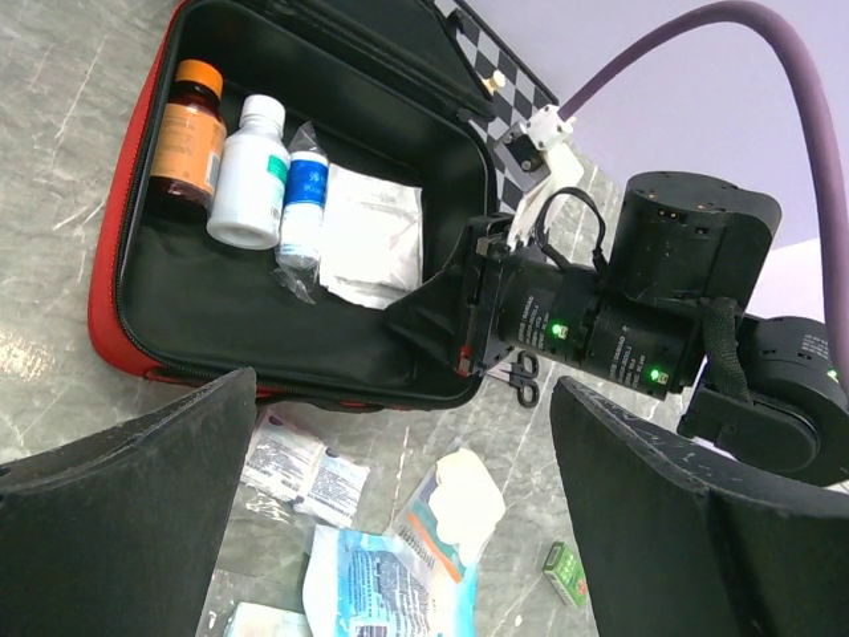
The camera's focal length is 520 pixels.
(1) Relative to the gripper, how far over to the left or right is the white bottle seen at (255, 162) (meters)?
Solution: Something like 0.107 meters left.
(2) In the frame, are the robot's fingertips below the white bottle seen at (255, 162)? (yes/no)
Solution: Yes.
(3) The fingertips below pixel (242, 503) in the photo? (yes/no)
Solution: No.
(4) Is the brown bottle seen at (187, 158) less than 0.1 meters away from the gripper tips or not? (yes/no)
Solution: No
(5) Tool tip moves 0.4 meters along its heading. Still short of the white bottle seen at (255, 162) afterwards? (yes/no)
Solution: No
